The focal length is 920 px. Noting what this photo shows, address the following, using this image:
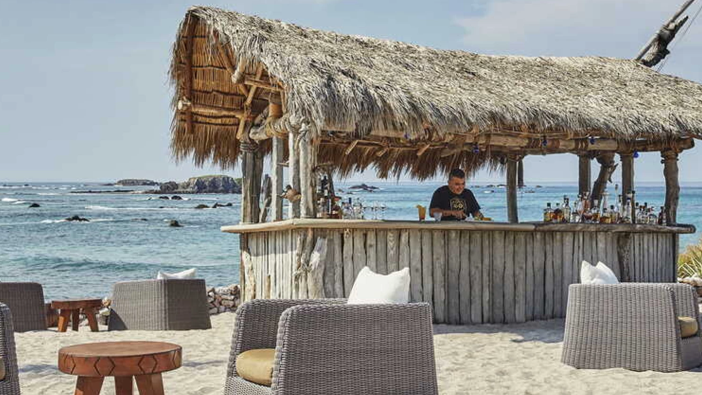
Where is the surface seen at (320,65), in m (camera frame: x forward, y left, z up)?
(8.20, 0.27, 1.19)

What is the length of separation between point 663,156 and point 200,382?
6662 millimetres

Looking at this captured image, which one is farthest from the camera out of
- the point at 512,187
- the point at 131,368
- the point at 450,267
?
the point at 512,187

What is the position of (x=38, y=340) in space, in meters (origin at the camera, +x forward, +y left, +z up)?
(8.13, 2.76, -1.26)

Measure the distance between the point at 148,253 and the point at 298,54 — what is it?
25.3m

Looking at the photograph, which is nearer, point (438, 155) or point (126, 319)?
point (126, 319)

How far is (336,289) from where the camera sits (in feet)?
27.2

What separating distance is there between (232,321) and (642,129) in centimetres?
474

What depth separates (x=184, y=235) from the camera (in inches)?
1488

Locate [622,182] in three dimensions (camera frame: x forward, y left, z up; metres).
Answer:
(10.55, -3.12, 0.17)

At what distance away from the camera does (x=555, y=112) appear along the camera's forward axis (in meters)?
8.86

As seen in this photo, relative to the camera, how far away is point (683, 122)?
949cm

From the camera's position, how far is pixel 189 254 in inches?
1288

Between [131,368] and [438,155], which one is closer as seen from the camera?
[131,368]

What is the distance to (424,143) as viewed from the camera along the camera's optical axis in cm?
1054

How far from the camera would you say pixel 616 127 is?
9.06 meters

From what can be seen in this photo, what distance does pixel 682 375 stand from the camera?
6.18 m

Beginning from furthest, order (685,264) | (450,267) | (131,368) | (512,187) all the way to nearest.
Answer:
1. (685,264)
2. (512,187)
3. (450,267)
4. (131,368)

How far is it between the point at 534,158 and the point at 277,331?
346 inches

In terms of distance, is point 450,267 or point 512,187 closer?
point 450,267

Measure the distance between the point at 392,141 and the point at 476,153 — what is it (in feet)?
6.33

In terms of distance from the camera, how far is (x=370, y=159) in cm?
1174

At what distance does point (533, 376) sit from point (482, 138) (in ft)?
12.1
